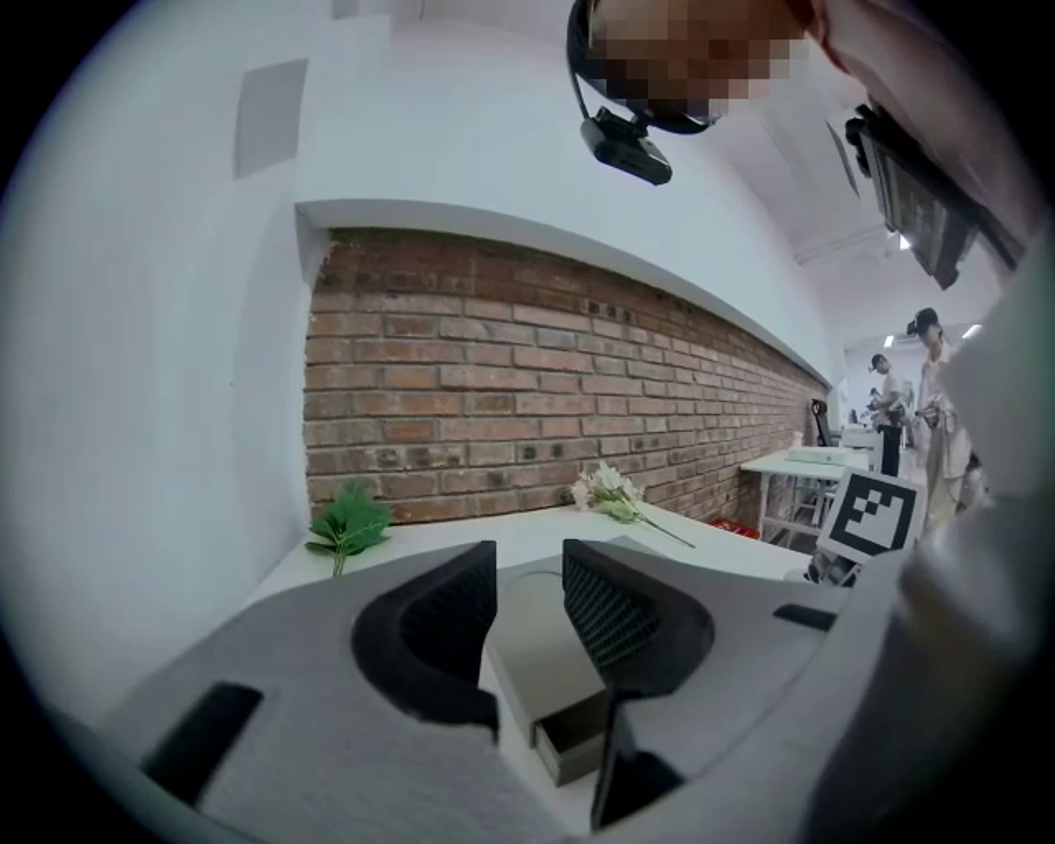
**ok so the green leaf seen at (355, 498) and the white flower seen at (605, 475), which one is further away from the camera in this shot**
the white flower

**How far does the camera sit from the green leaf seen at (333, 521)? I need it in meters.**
0.339 m

